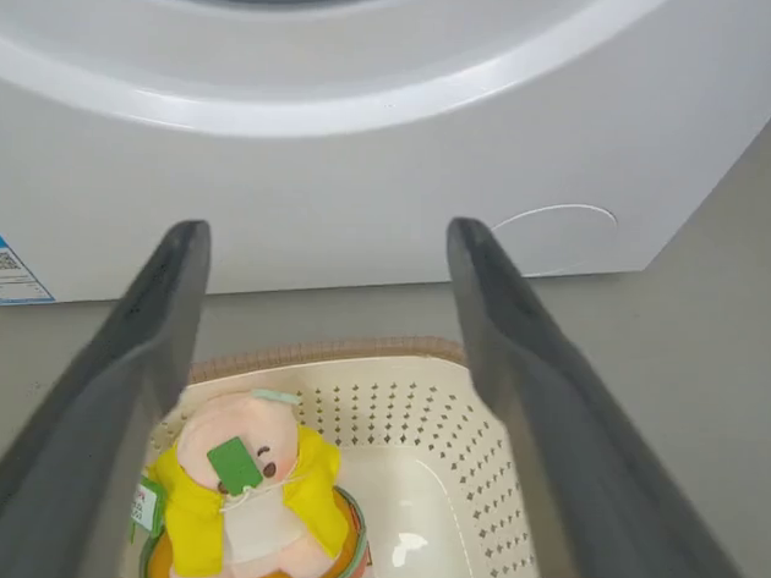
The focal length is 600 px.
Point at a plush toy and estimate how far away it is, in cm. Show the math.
Pixel: (245, 472)
Edges: (233, 395), (264, 574)
Size in the image = sqrt((264 - 233)**2 + (574 - 395)**2) = 182 px
Physical size ~ 10.6 cm
Depth = focal length * physical size / size in the image = 600 * 10.6 / 182 = 34.9 cm
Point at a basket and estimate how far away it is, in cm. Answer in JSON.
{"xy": [392, 405], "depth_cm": 41.9}
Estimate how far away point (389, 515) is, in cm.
44.7
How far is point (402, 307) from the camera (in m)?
0.546
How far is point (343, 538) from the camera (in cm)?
35.2
